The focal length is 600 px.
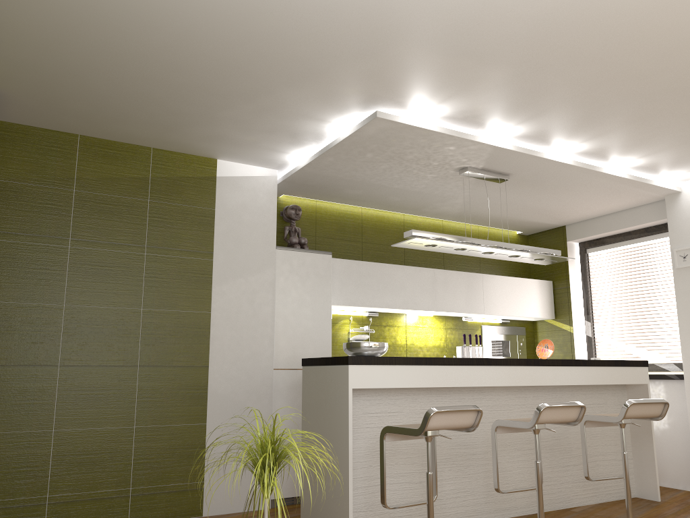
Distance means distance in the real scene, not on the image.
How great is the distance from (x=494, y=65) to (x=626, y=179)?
237 cm

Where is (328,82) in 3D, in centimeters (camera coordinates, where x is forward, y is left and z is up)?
(361, 10, 106)

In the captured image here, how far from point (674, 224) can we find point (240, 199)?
3.96m

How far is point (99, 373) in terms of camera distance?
4188 mm

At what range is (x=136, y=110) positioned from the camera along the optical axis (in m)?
3.99

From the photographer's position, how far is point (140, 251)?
4.46m

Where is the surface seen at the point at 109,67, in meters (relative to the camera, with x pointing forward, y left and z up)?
(3.43, 1.35, 1.10)

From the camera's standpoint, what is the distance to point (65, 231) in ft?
13.9

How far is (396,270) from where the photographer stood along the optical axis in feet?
18.9

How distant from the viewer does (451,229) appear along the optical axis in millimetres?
6642

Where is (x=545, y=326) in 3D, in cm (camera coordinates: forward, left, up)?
(688, -231, -78)

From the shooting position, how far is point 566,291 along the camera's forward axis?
6.67 metres

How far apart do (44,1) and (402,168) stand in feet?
9.30

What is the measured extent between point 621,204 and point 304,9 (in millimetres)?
4277

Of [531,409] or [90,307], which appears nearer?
[90,307]

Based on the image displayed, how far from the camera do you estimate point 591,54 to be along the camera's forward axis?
3.29m

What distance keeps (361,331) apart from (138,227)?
2.33 metres

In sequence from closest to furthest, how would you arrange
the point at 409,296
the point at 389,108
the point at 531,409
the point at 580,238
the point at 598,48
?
the point at 598,48 → the point at 389,108 → the point at 531,409 → the point at 409,296 → the point at 580,238

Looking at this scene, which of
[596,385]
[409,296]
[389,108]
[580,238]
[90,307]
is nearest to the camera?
[389,108]

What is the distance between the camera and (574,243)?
22.3 feet

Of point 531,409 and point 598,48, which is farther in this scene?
point 531,409

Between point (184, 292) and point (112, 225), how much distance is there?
0.72 m

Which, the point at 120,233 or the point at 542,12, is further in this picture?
the point at 120,233
